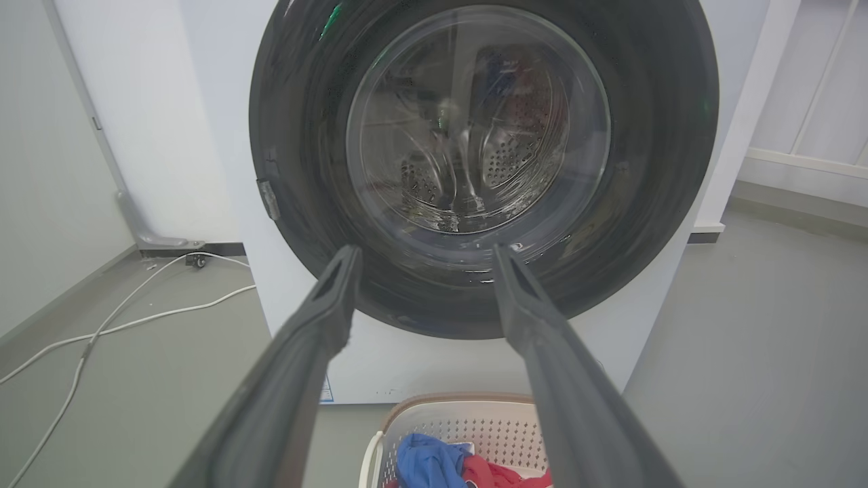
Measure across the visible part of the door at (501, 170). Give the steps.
Physical size ≈ 49.5 cm
Edge pixels: (255, 170), (706, 170)
Size in the image = 706 − 255 = 451 px
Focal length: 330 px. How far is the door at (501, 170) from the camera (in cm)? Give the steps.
Distance = focal length × physical size ÷ size in the image = 330 × 49.5 ÷ 451 = 36.2 cm
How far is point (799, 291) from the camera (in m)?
0.901
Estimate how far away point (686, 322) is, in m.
0.823
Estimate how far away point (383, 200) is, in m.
0.447
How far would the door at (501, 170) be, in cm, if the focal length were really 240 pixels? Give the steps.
Distance = focal length × physical size ÷ size in the image = 240 × 49.5 ÷ 451 = 26.3 cm
